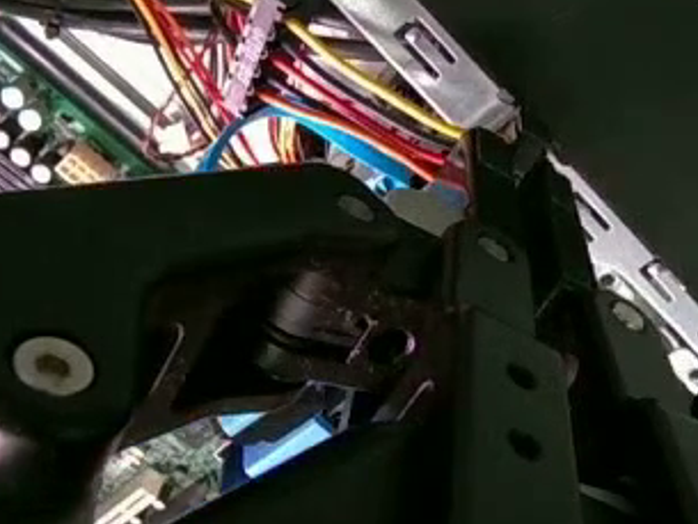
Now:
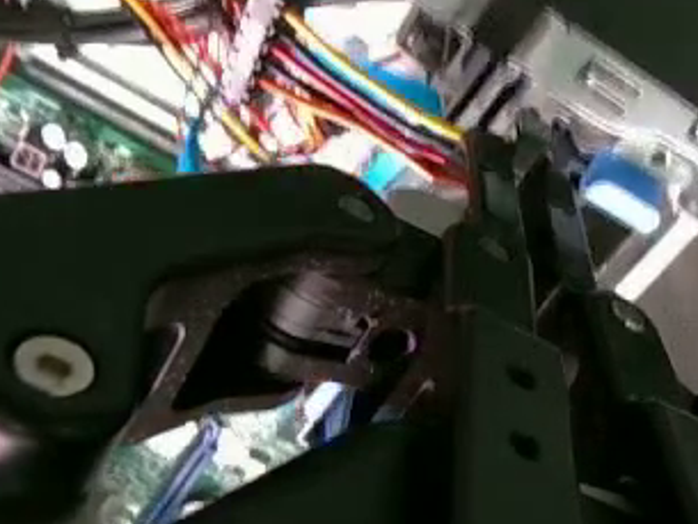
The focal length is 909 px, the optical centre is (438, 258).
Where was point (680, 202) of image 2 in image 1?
hidden
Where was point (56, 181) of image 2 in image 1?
[7, 146]
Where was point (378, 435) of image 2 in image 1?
on the gripper
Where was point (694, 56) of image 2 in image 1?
[662, 209]
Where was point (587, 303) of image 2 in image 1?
on the gripper
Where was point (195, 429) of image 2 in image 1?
hidden
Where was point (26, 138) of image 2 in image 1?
out of view
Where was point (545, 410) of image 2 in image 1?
on the gripper
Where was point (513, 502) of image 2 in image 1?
on the gripper
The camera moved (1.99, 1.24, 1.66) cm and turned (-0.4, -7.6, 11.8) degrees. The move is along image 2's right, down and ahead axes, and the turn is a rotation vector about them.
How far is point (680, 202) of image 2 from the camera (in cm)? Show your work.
Same point in image 1: hidden, so can't triangulate
Estimated depth ≈ 18.7 cm
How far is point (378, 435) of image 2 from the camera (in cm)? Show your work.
Same point in image 1: it moves with the camera, so can't triangulate
Estimated depth ≈ 8.8 cm
